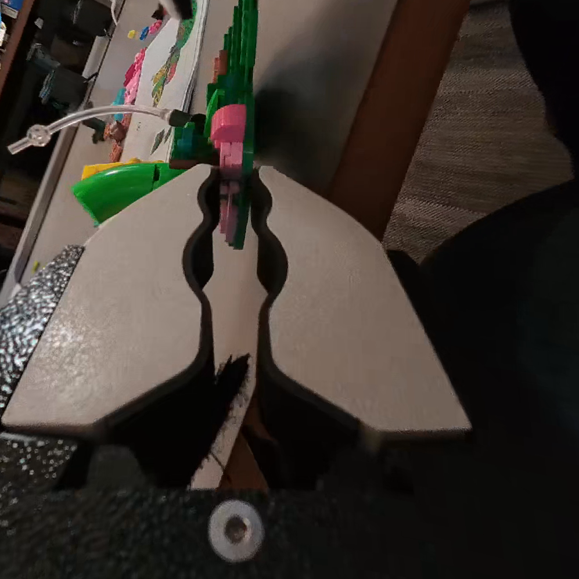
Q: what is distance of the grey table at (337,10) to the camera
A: 0.177 metres.
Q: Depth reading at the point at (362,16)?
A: 0.163 metres.
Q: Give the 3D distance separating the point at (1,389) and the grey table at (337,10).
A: 0.180 metres.
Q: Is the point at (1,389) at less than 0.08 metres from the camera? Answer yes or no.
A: Yes.
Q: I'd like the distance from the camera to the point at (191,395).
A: 0.073 metres.
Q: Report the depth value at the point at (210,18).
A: 0.291 metres.
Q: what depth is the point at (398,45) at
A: 0.154 metres.
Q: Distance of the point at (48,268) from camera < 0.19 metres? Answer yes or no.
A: Yes.
